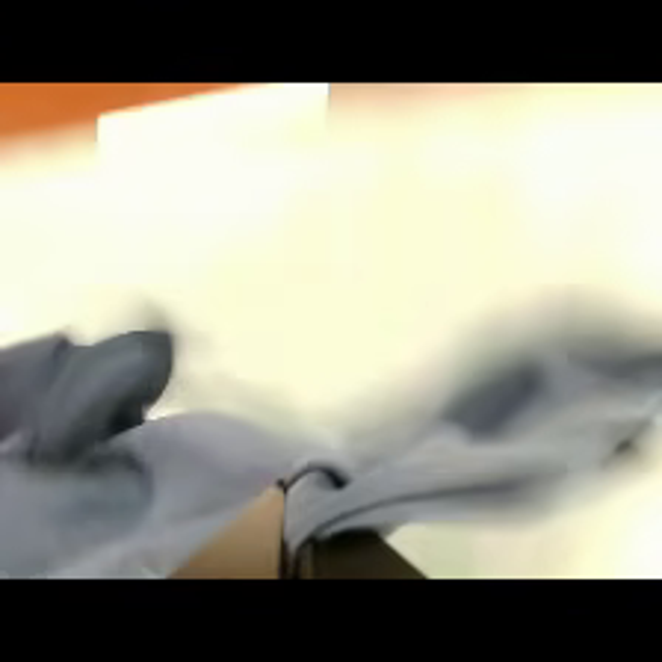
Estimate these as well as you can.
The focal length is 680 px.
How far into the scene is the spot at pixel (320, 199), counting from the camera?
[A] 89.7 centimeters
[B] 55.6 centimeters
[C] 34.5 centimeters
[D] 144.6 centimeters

[B]

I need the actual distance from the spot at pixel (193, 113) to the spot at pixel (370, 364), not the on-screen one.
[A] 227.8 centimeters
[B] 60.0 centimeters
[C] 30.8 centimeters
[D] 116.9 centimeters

[C]

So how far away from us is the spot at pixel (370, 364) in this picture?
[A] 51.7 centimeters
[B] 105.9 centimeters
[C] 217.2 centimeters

[A]

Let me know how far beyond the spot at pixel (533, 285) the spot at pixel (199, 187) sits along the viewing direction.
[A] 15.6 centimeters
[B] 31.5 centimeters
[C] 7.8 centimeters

[A]

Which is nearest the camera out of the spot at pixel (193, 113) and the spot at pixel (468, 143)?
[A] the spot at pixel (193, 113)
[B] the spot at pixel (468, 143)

[B]

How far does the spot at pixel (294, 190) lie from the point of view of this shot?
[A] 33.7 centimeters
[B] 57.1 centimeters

[B]

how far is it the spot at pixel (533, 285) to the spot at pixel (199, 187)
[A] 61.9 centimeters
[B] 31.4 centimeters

[B]

